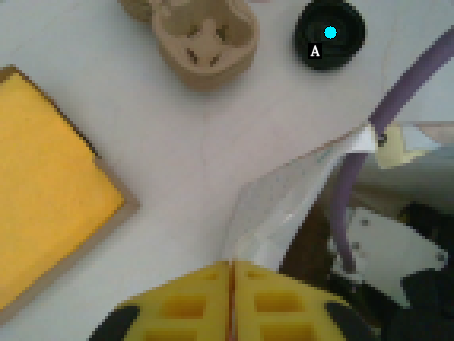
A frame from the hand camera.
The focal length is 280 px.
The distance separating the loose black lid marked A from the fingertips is 38.9 centimetres.
